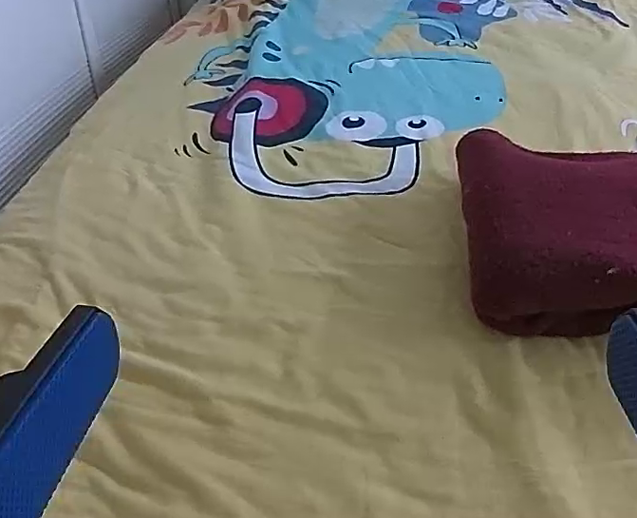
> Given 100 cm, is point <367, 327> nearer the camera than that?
Yep
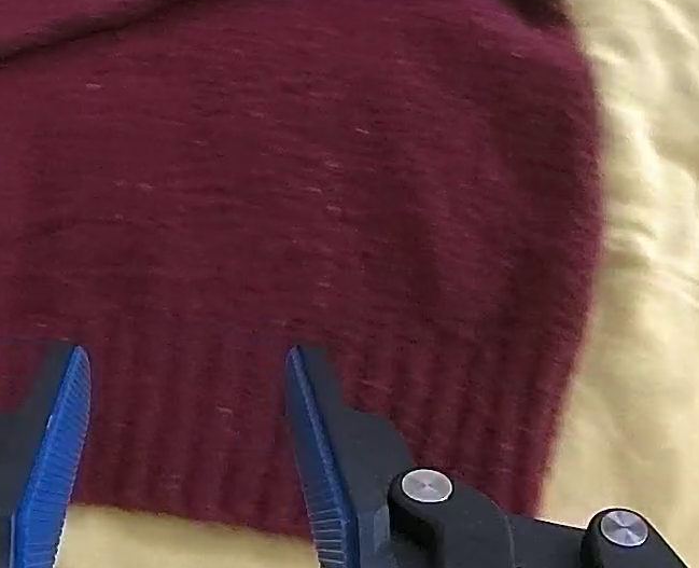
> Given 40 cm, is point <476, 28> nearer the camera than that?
Yep
